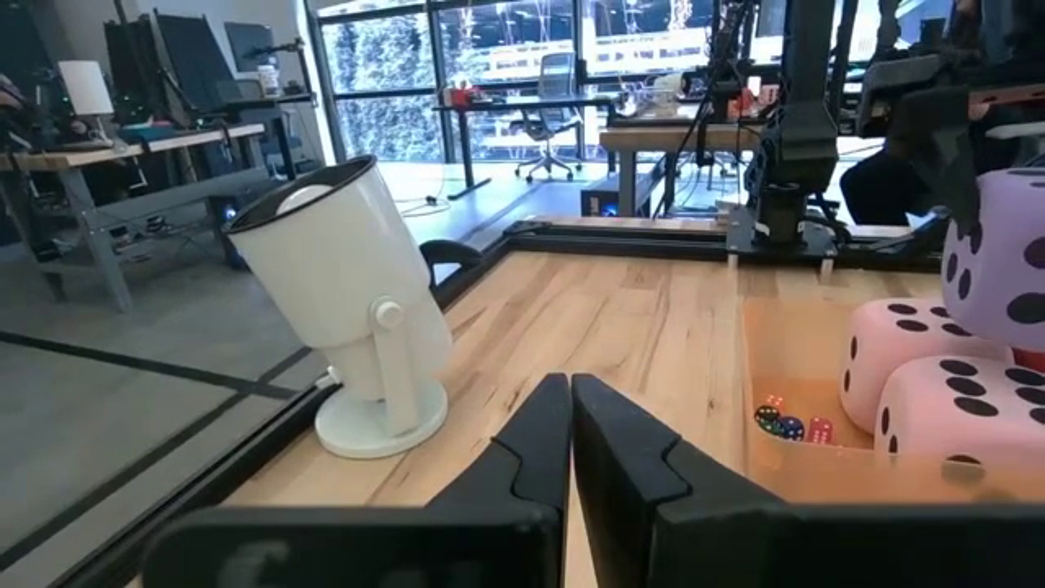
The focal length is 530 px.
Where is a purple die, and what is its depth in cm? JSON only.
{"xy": [991, 270], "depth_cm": 26.3}
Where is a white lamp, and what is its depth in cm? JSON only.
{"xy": [320, 237], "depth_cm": 32.2}
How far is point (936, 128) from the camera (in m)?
0.286
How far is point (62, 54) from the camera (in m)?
3.607
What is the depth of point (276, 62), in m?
3.787
